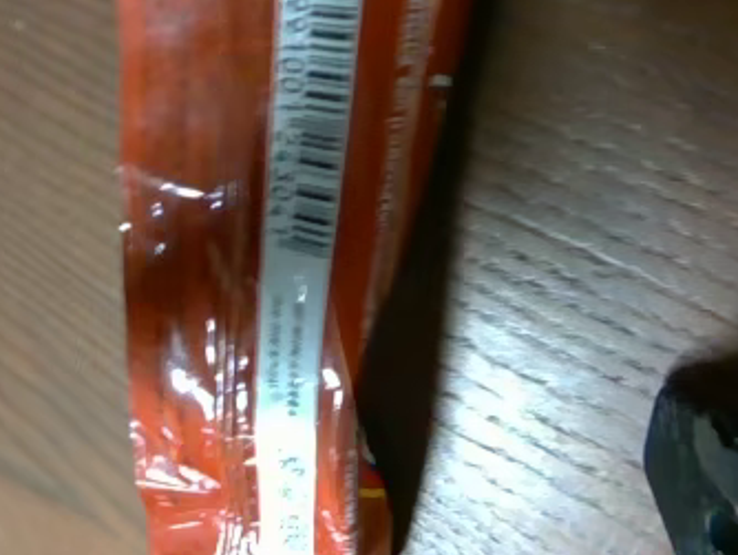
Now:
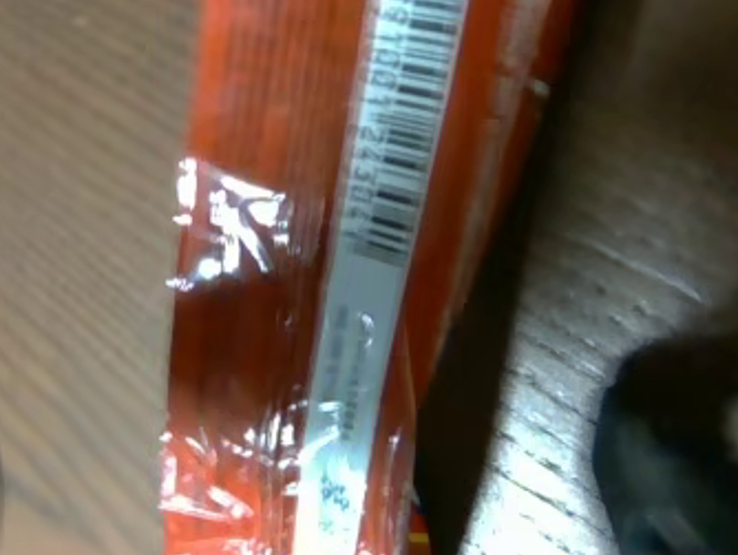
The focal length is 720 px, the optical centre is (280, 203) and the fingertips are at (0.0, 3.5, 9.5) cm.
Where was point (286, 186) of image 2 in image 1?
[214, 188]
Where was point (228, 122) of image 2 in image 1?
[155, 133]
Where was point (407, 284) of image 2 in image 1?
[332, 273]
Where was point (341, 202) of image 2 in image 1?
[265, 202]
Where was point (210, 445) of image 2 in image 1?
[174, 426]
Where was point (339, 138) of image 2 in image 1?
[257, 143]
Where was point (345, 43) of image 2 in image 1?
[254, 54]
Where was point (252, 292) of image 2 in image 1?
[195, 288]
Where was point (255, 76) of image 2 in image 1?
[174, 89]
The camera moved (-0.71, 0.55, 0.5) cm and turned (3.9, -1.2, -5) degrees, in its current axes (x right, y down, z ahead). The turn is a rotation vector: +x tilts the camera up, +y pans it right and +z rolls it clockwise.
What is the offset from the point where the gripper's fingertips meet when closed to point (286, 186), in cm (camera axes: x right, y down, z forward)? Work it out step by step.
Same point in image 1: (214, 188)
Lens distortion: small
Corrected for the turn = (214, 188) rotated by (-3.9, 1.2, 5) degrees = (229, 232)
Shift in x = 229 - 286 = -57 px
Pixels from centre = 229 - 280 = -51 px
Depth = (focal length * move right - pixels from centre * move ahead) / shift = (720 * (-0.71) - (-51) * 0.5) / (-57) = (-511.2 - (-25.5)) / (-57) = -485.7 / (-57) = 8.5 cm
Right of the camera = (x - centre x) * depth / focal length = (286 - 280) * 8.5 / 720 = 0.1 cm
Down from the camera = (y - centre y) * depth / focal length = (186 - 203) * 8.5 / 720 = -0.2 cm
Offset = (right, down, depth) - fingertips = (0.1, -0.2, 8.5) - (0.0, 3.5, 9.5) = (0.1, -3.7, -1.0) cm
Between the fingers? no
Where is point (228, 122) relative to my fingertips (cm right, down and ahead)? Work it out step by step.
Same point in image 1: (155, 133)
Lens distortion: small
Corrected for the turn = (155, 133) rotated by (-3.9, 1.2, 5) degrees = (175, 172)
Shift in x = 175 - 228 = -53 px
Pixels from centre = 175 - 280 = -105 px
Depth = (focal length * move right - pixels from centre * move ahead) / shift = (720 * (-0.71) - (-105) * 0.5) / (-53) = (-511.2 - (-52.5)) / (-53) = -458.7 / (-53) = 8.7 cm
Right of the camera = (x - centre x) * depth / focal length = (228 - 280) * 8.7 / 720 = -0.6 cm
Down from the camera = (y - centre y) * depth / focal length = (122 - 203) * 8.7 / 720 = -1.0 cm
Offset = (right, down, depth) - fingertips = (-0.6, -1.0, 8.7) - (0.0, 3.5, 9.5) = (-0.6, -4.5, -0.8) cm
Between the fingers? no
